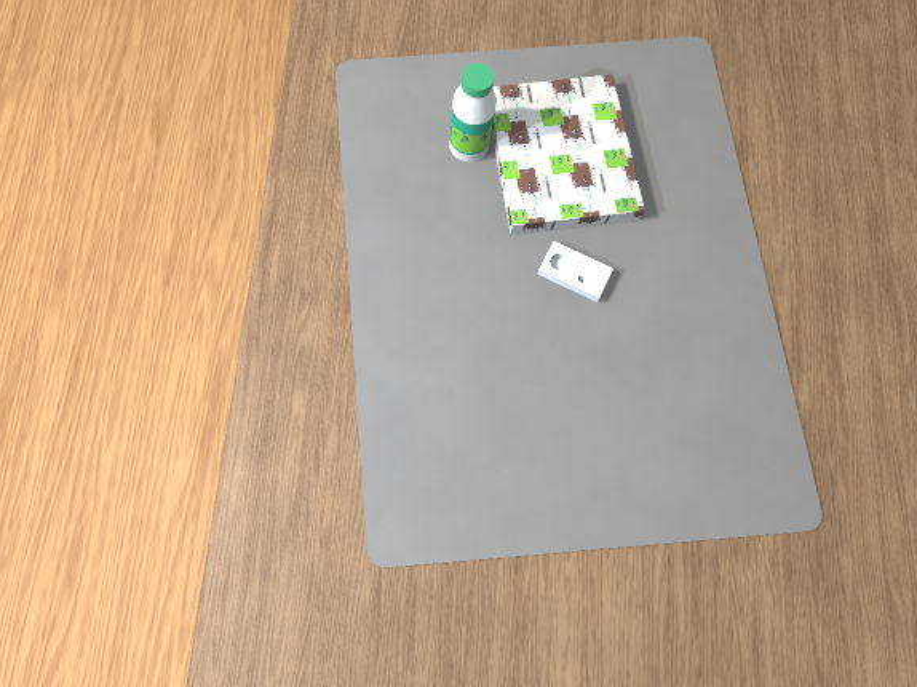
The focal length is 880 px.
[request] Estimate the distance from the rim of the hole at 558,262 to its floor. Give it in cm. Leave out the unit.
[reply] 1
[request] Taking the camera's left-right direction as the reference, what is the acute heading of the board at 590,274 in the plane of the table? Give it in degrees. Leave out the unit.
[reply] 26
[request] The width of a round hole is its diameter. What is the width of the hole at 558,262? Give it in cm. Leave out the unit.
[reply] 2
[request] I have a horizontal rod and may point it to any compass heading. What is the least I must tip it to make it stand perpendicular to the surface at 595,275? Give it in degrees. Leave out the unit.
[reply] 90
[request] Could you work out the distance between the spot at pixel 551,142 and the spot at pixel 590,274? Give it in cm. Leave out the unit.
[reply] 15
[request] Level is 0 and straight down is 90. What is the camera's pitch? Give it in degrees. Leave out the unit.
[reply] 72
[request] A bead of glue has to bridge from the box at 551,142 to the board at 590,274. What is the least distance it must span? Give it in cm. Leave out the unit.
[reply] 2
